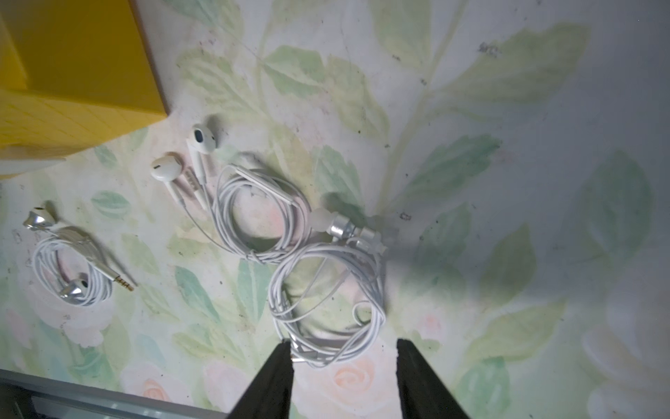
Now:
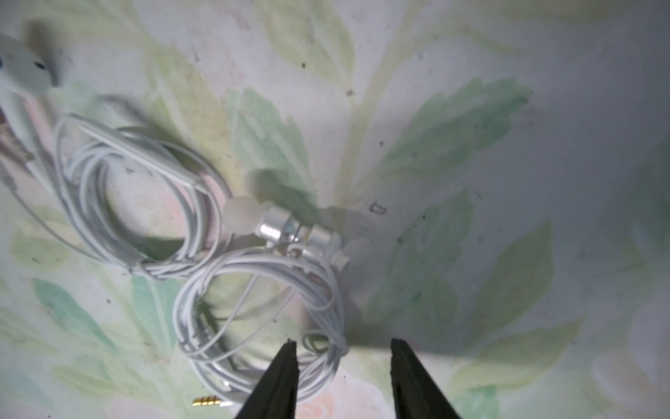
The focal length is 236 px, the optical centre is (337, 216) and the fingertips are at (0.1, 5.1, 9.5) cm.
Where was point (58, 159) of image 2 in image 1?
[215, 188]
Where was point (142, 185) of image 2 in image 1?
[256, 204]
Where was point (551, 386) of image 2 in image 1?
[551, 359]
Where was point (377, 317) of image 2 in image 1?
[407, 295]
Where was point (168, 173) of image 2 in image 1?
[277, 194]
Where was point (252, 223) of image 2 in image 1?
[326, 225]
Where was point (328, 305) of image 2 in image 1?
[372, 282]
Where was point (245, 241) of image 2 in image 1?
[318, 238]
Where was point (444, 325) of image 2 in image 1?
[457, 303]
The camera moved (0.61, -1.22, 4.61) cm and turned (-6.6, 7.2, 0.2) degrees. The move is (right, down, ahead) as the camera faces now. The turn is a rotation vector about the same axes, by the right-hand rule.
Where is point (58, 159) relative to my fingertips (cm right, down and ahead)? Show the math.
Match in image 1: (215, 188)
Lens distortion: small
Without the rotation = (215, 188) rotated by (6.6, -7.2, -0.2) degrees = (171, 157)
Parallax in x = 171 - 58 = 113 px
Pixels from centre = 171 - 337 = -166 px
Depth = (focal length · move right - pixels from centre · move ahead) / parallax = (236 · 0.61 - (-166) · 4.61) / 113 = (143.96 - (-765.26)) / 113 = 909.22 / 113 = 8.0 cm
Right of the camera = (x - centre x) · depth / focal length = (58 - 337) · 8.0 / 236 = -9.5 cm
Down from the camera = (y - centre y) · depth / focal length = (159 - 216) · 8.0 / 236 = -1.9 cm
From the fingertips = (right, down, depth) - fingertips = (-9.5, -1.9, 8.0) - (0.1, 5.1, 9.5) = (-9.6, -7.0, -1.5) cm
Is that point where the fingertips would close? no
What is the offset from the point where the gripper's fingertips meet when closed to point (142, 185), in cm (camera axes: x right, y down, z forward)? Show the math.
Match in image 1: (256, 204)
Lens distortion: small
Without the rotation = (256, 204) rotated by (6.6, -7.2, -0.2) degrees = (220, 175)
Parallax in x = 220 - 142 = 78 px
Pixels from centre = 220 - 337 = -117 px
Depth = (focal length · move right - pixels from centre · move ahead) / parallax = (236 · 0.61 - (-117) · 4.61) / 78 = (143.96 - (-539.37)) / 78 = 683.33 / 78 = 8.8 cm
Right of the camera = (x - centre x) · depth / focal length = (142 - 337) · 8.8 / 236 = -7.3 cm
Down from the camera = (y - centre y) · depth / focal length = (185 - 216) · 8.8 / 236 = -1.2 cm
From the fingertips = (right, down, depth) - fingertips = (-7.3, -1.2, 8.8) - (0.1, 5.1, 9.5) = (-7.4, -6.3, -0.7) cm
Is that point where the fingertips would close? no
